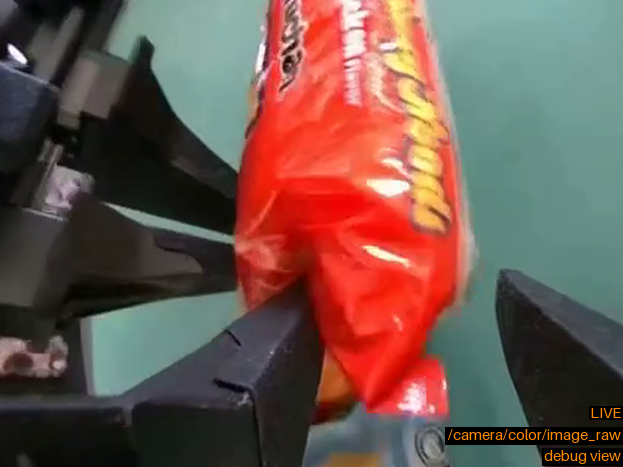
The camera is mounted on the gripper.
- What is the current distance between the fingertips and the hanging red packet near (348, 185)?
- approx. 1.5 inches
